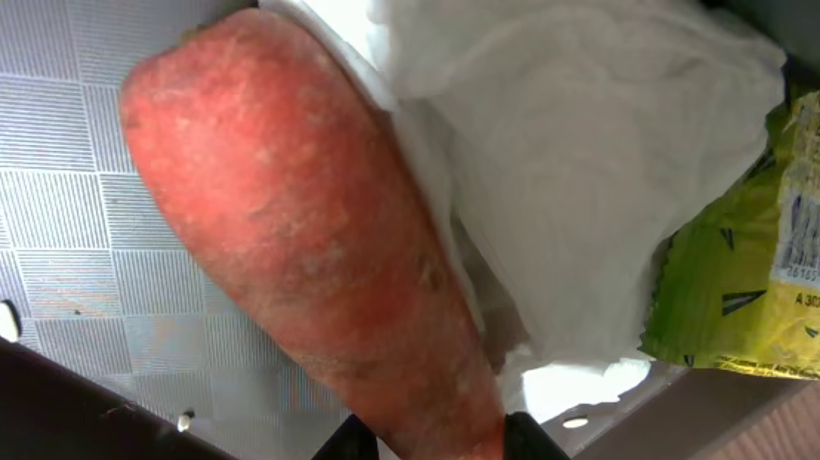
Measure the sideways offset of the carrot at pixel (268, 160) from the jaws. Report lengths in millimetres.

left 19 millimetres

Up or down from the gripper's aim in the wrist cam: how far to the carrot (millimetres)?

up 59 millimetres

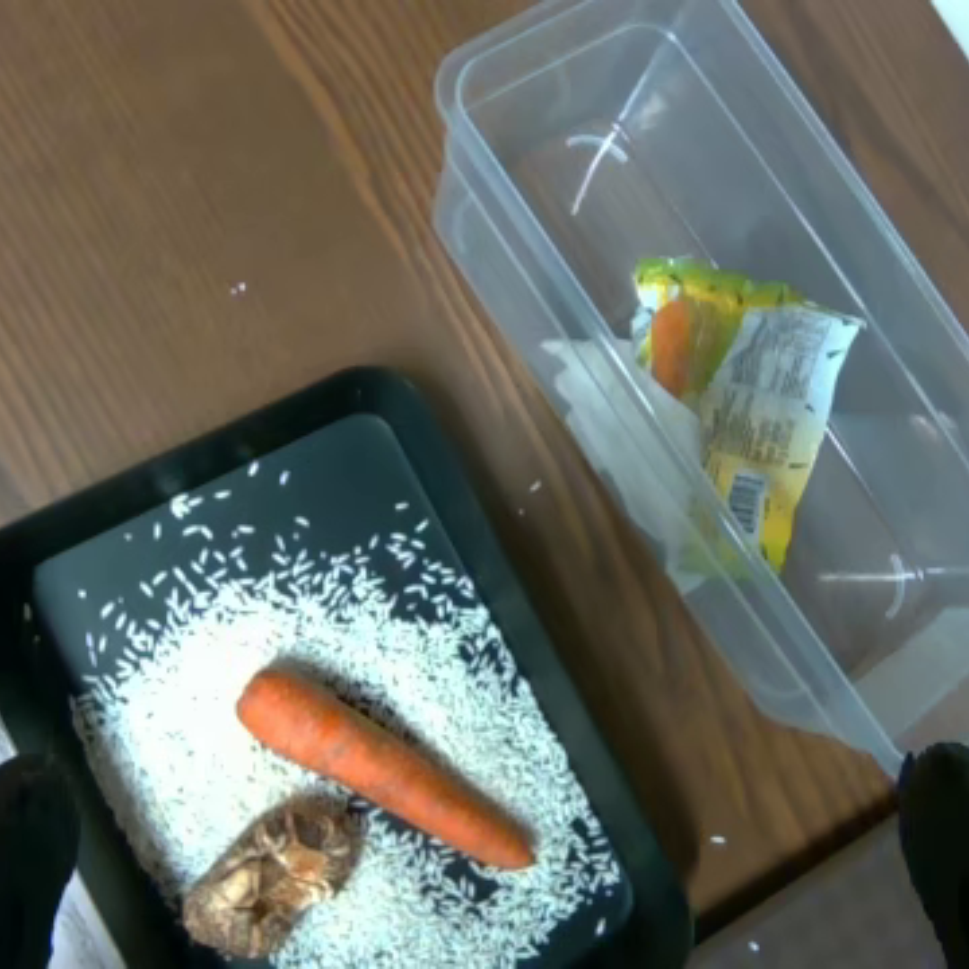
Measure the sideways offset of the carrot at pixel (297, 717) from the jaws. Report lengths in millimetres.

left 73 millimetres

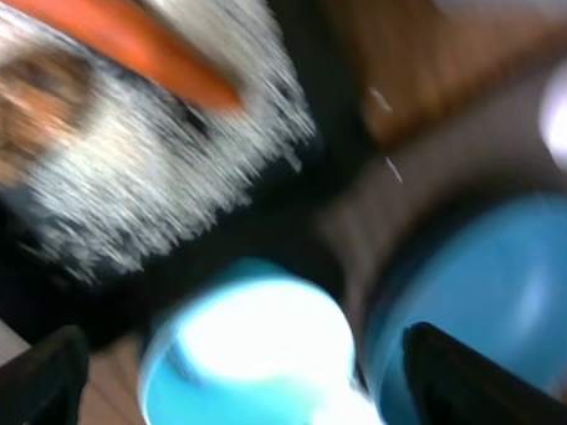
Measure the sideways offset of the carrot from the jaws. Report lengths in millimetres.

left 63 millimetres

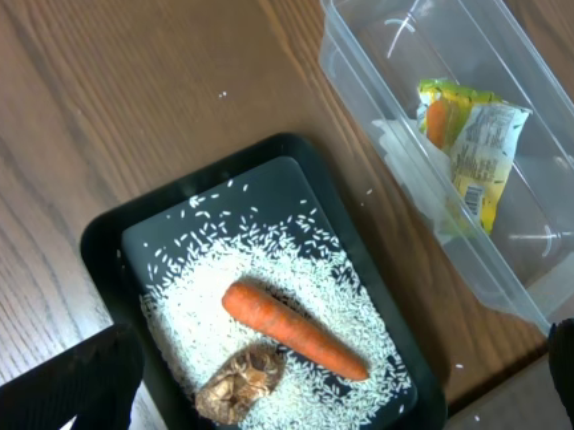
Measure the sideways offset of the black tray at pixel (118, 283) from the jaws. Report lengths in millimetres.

left 178 millimetres

